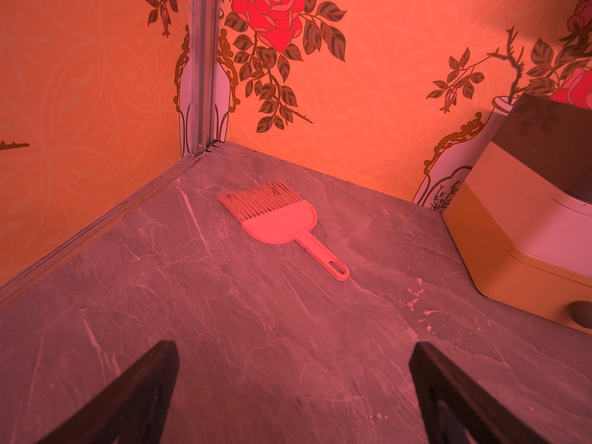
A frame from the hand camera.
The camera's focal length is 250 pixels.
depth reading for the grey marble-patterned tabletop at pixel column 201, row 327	0.219 m
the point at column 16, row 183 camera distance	0.222 m
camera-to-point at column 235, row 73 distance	0.472 m
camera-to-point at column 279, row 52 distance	0.442 m
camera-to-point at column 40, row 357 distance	0.176 m
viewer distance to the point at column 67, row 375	0.172 m
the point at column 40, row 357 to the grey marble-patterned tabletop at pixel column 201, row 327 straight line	0.110 m
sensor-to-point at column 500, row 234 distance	0.338 m
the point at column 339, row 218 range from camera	0.409 m
